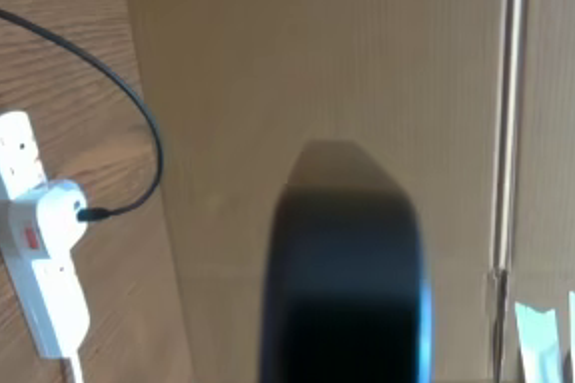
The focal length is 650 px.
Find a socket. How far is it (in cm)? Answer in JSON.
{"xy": [32, 206], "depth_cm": 46.3}
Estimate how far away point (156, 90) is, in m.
0.788
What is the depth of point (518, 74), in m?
0.724
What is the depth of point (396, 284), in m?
0.055
